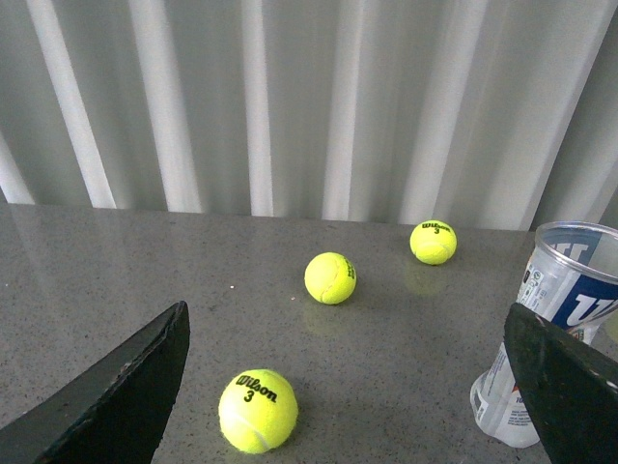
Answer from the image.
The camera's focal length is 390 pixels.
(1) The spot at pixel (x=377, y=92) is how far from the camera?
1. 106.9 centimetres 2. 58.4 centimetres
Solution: 2
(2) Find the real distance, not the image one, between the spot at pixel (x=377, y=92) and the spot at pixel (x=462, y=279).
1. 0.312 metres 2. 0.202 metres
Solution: 1
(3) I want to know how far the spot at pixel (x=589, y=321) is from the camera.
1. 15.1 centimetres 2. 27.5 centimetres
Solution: 2
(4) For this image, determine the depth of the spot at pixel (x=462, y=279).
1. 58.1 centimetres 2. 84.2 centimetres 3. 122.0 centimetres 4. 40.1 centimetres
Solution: 1
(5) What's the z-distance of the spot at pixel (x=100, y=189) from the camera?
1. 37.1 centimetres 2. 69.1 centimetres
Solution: 2
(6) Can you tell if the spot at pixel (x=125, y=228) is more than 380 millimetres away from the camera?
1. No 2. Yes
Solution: 2
